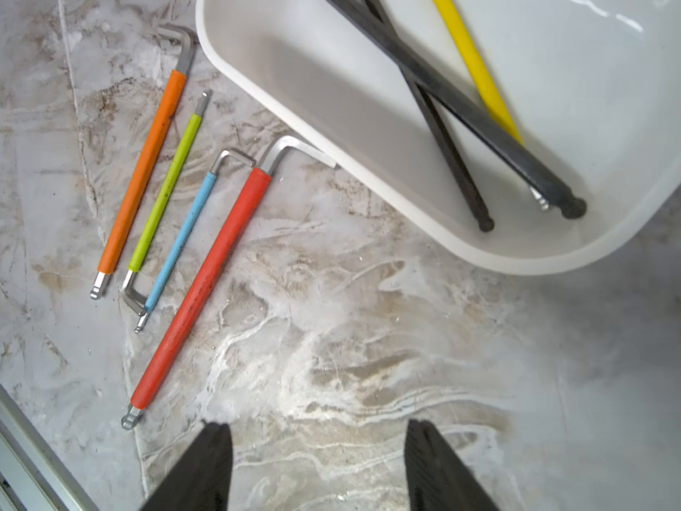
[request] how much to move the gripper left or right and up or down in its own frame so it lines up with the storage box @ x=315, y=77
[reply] Left: 0.006 meters; up: 0.064 meters
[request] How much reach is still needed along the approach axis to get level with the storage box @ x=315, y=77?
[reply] 0.207 meters
